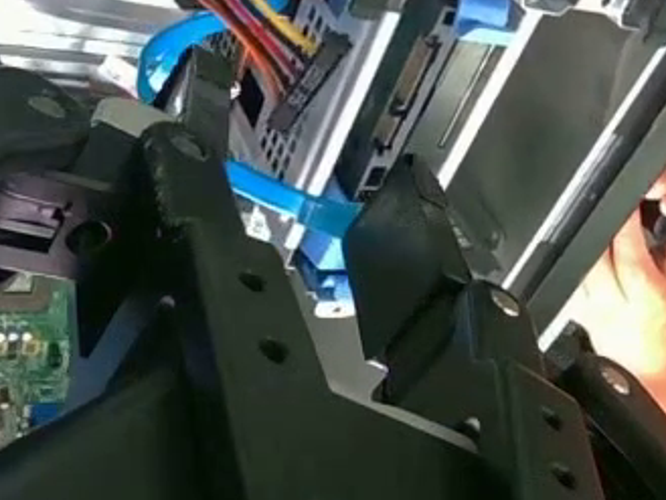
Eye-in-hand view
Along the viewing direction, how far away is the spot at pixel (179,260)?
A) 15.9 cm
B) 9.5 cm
B
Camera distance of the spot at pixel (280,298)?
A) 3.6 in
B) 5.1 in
A
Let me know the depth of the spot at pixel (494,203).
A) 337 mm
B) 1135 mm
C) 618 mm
A
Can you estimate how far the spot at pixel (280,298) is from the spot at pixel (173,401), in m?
0.018 m
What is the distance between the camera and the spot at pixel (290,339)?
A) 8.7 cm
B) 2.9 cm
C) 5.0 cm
A
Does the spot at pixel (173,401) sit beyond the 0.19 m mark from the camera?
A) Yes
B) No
B
